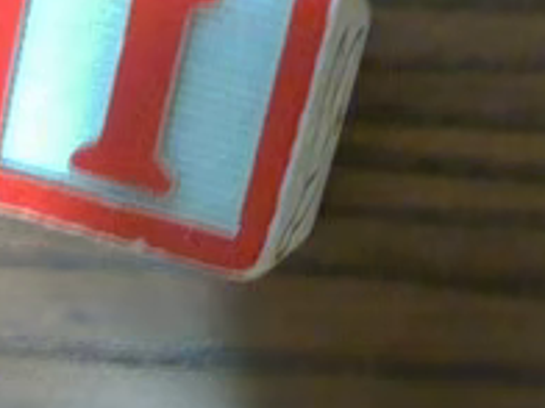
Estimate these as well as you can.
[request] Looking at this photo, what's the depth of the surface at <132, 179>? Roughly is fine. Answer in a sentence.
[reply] The estimated depth of the surface at <132, 179> from the camera is 8cm.
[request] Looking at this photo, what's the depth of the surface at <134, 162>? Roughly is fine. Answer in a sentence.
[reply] The estimated depth of the surface at <134, 162> from the camera is 8cm.
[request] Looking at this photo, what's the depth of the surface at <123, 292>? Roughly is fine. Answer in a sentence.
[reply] The estimated depth of the surface at <123, 292> from the camera is 12cm.
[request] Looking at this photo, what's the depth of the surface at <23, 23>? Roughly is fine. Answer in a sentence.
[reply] The estimated depth of the surface at <23, 23> from the camera is 8cm.
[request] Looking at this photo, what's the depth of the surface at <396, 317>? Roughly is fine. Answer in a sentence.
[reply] The estimated depth of the surface at <396, 317> from the camera is 11cm.
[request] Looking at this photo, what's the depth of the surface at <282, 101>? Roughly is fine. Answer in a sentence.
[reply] The estimated depth of the surface at <282, 101> from the camera is 8cm.
